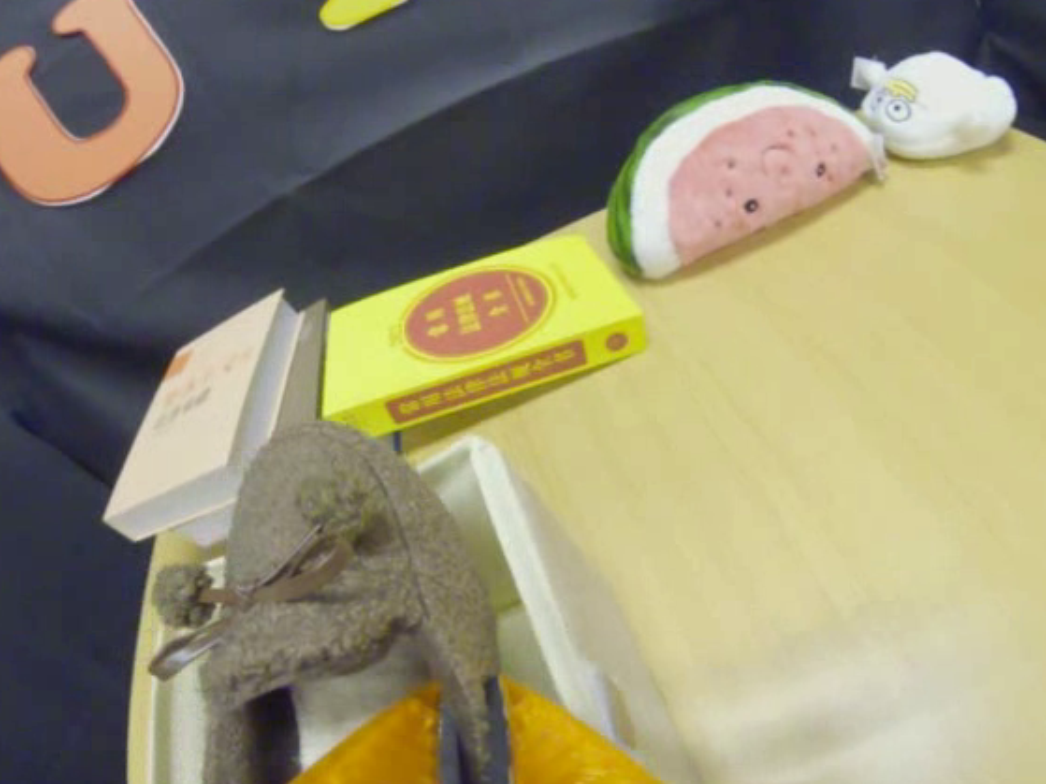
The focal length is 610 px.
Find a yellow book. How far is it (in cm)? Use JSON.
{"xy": [481, 330], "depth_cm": 48.9}
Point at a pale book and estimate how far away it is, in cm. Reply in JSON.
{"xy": [210, 416], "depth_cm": 47.8}
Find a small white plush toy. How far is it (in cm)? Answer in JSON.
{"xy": [936, 103], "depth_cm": 41.4}
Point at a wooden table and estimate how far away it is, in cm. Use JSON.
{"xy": [932, 481], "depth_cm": 29.7}
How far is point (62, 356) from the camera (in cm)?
75.0
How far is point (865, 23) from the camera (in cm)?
59.3
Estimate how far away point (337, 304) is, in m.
0.801
